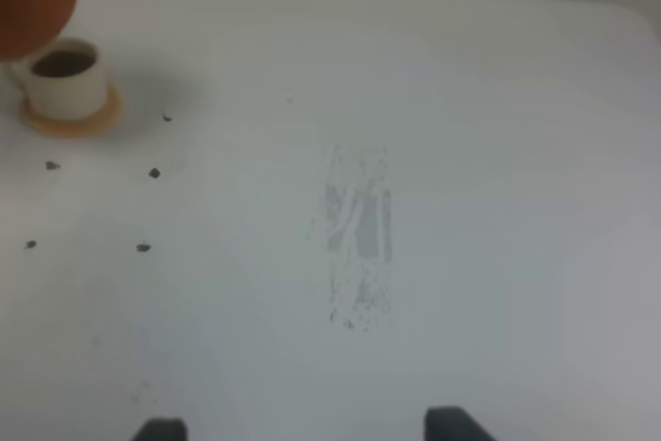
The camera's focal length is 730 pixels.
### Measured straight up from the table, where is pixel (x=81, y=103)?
0.8 inches

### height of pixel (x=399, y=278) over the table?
0.0 inches

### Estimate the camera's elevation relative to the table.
13.2 inches

